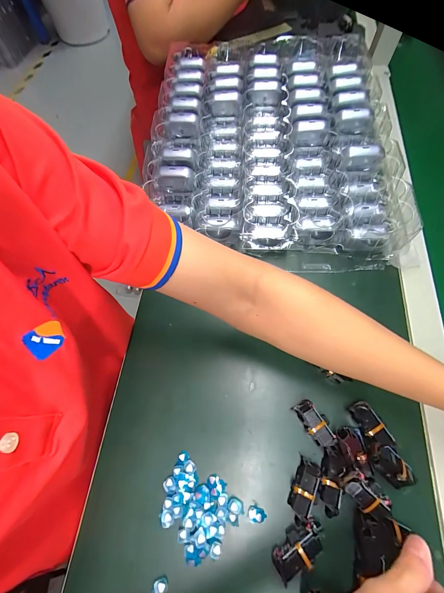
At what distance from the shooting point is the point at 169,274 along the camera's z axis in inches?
7.37

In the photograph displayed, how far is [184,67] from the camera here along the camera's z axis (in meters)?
0.479

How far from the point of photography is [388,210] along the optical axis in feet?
1.196

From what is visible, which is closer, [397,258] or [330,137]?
[397,258]

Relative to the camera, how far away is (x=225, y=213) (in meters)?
0.376

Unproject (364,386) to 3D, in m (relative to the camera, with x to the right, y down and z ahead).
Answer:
(0.163, 0.102, 0.302)

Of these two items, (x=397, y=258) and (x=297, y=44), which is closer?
(x=397, y=258)

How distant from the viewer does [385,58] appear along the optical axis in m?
0.572

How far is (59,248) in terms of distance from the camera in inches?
6.36

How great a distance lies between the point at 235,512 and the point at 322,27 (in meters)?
0.972

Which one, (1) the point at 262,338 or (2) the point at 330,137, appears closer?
(1) the point at 262,338

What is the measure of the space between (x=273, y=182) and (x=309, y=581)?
0.456 m

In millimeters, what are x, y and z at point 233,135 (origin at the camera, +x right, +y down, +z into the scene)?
(19, -265, 436)

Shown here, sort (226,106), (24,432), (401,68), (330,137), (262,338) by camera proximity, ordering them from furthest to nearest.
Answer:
(401,68) > (226,106) > (330,137) > (262,338) > (24,432)

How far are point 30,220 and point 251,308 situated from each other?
0.531 feet

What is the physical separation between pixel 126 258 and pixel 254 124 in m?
0.402

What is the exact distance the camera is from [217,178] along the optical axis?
0.407 meters

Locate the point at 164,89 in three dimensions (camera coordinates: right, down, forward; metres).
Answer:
(-0.095, -0.344, 0.439)

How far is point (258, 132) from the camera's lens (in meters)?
0.446

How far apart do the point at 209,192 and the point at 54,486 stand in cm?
38.7

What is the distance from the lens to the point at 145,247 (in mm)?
173

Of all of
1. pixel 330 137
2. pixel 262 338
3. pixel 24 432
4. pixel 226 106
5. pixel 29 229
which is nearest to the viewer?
pixel 29 229

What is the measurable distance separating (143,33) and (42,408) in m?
0.767
